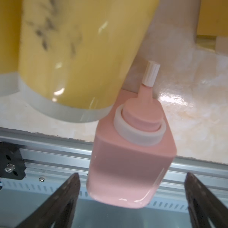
In the end effector frame, the vertical misalignment between the approach axis and the lone pink sharpener at pixel [129, 157] is 28mm up.
With respect to the gripper tips, the lateral displacement of the lone pink sharpener at pixel [129, 157] is 2mm left.
